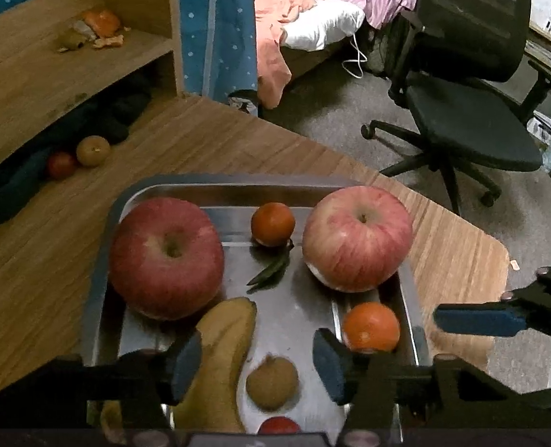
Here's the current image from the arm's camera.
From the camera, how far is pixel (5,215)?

around 236 mm

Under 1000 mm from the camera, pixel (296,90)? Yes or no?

no

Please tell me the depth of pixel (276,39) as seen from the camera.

around 1154 mm

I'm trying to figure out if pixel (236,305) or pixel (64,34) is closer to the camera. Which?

pixel (236,305)

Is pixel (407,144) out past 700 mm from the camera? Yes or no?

yes

